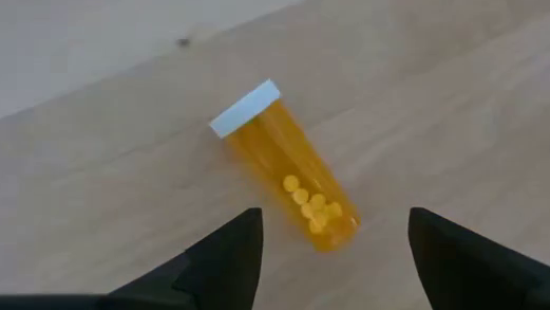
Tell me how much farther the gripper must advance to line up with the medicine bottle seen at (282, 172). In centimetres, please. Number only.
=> 2.6
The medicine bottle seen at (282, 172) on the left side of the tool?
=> yes
